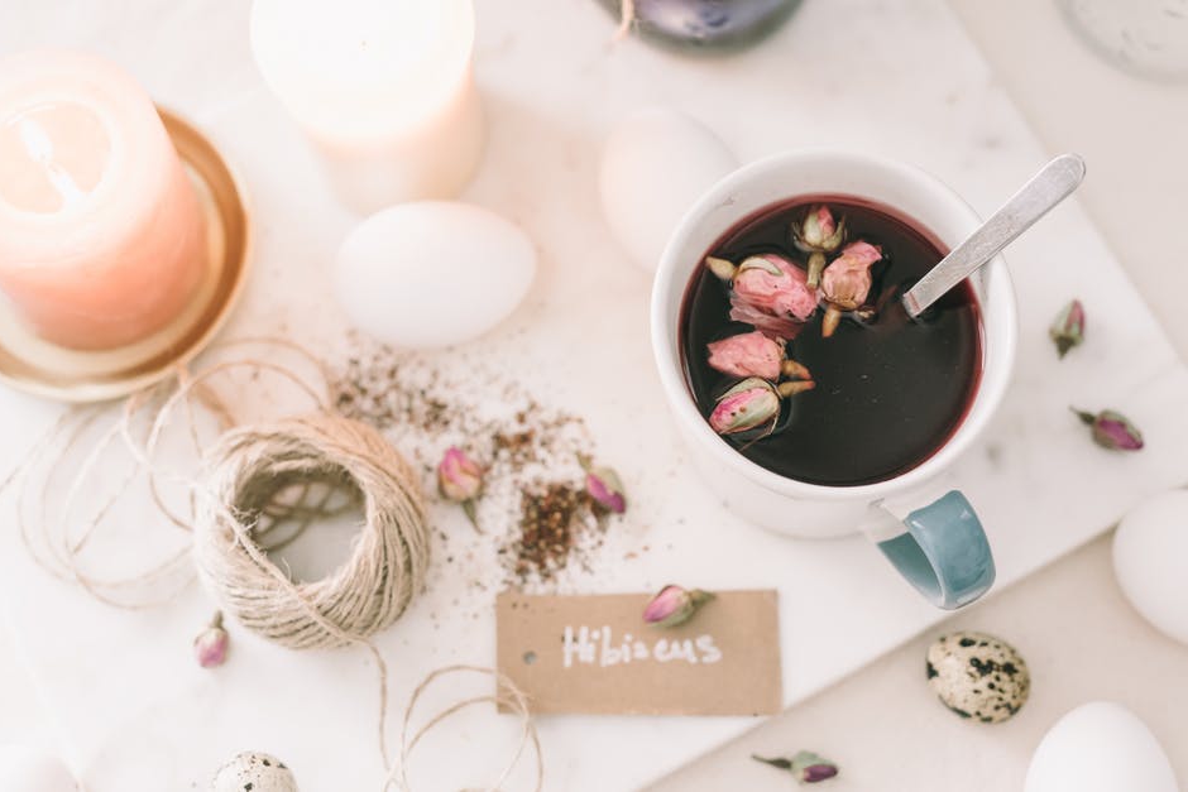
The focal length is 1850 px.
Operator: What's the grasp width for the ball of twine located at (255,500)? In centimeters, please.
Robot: 6.0 cm
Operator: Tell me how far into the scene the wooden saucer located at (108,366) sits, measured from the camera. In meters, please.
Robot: 0.512 m
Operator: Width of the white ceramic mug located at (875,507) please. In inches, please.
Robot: 3.3 in
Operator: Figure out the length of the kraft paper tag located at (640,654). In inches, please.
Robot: 3.0 in
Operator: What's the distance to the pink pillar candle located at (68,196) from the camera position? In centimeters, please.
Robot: 46.9 cm
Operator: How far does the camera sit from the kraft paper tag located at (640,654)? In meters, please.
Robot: 0.499 m
